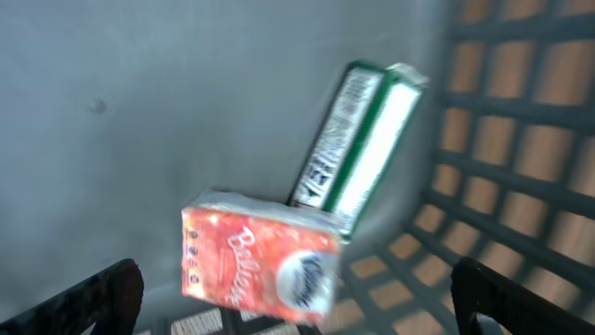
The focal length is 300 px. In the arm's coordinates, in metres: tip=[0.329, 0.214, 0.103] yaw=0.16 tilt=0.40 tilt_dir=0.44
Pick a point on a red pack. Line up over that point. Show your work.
Red pack: pixel (263, 246)
Where the gripper would land: (263, 221)
Error right in the picture ~ -0.002 m
Error up in the picture ~ -0.010 m
Picture right, in the arm's axes = (cos(yaw), sin(yaw)) = (cos(0.16), sin(0.16)) = (0.987, 0.159)
Picture up, in the arm's axes = (-sin(yaw), cos(yaw)) = (-0.159, 0.987)
Move = error right * picture right + error up * picture up = -0.002 * (0.987, 0.159) + (-0.010) * (-0.159, 0.987) = (0.000, -0.010) m
Target = tip + move = (0.329, 0.214) + (0.000, -0.010) = (0.329, 0.204) m
Length of the move = sqrt(0.000**2 + (-0.010)**2) = 0.010 m
Lined up already (within 0.02 m)? 0.010 < 0.02, so yes
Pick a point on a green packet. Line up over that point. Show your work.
Green packet: pixel (376, 98)
Where the gripper would land: (263, 221)
Error right in the picture ~ 0.062 m
Error up in the picture ~ 0.047 m
Picture right, in the arm's axes = (cos(yaw), sin(yaw)) = (cos(0.16), sin(0.16)) = (0.987, 0.159)
Picture up, in the arm's axes = (-sin(yaw), cos(yaw)) = (-0.159, 0.987)
Move = error right * picture right + error up * picture up = 0.062 * (0.987, 0.159) + 0.047 * (-0.159, 0.987) = (0.054, 0.056) m
Target = tip + move = (0.329, 0.214) + (0.054, 0.056) = (0.383, 0.270) m
Length of the move = sqrt(0.054**2 + 0.056**2) = 0.078 m
Lined up already (within 0.02 m)? 0.078 >= 0.02, so no
